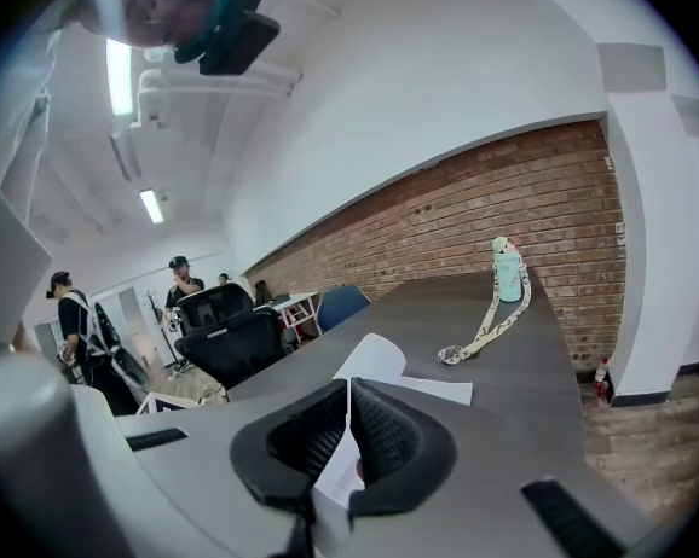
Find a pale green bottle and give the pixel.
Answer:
[508, 273]

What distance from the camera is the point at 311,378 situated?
552 millimetres

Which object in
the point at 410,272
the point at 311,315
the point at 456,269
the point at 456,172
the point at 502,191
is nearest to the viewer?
the point at 502,191

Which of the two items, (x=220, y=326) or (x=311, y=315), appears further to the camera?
(x=311, y=315)

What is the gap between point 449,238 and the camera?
4.071ft

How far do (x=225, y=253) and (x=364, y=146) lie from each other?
5364 millimetres

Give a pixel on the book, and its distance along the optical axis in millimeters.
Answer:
(423, 384), 393 millimeters

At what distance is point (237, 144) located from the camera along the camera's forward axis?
8.444 ft

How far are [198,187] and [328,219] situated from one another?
3.78 metres

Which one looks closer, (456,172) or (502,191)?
(502,191)

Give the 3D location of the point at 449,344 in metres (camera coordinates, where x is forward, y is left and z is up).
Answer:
(0.518, -0.320, -0.208)

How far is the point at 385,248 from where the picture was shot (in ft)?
5.44

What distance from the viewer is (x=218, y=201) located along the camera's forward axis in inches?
164.07

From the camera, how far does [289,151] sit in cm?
193.4

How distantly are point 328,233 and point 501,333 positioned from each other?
194.5 centimetres

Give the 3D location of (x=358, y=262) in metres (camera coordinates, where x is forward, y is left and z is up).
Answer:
(1.939, -0.097, 0.175)

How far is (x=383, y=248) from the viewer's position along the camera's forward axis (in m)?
1.67

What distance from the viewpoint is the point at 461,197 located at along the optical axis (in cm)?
110.0

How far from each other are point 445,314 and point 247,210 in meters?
3.85

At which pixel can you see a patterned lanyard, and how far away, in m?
(481, 339), 0.471 m
